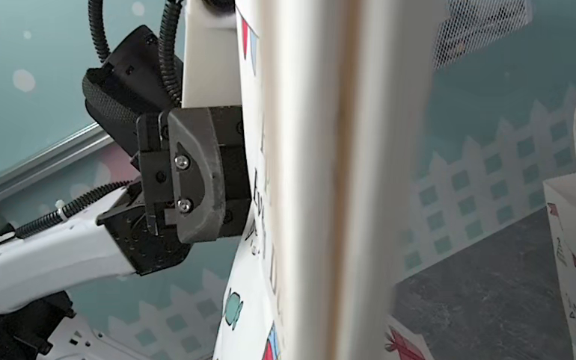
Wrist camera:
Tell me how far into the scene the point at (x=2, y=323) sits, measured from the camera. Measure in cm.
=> 48.7 cm.
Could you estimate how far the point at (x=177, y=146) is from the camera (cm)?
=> 29.0 cm.
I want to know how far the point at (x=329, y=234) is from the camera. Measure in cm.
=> 6.7 cm.
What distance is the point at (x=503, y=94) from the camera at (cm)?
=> 81.1 cm.
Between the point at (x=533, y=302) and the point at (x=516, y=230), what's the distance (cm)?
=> 16.4 cm.
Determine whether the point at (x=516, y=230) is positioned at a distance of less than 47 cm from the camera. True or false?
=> False.
